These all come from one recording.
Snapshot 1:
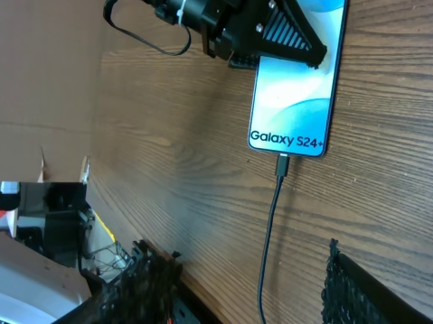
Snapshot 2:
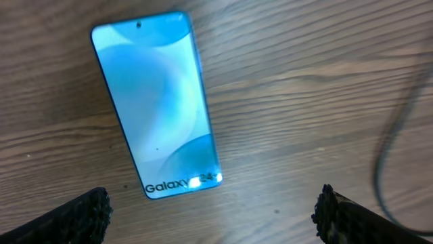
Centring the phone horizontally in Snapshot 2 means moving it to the right.
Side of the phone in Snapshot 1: right.
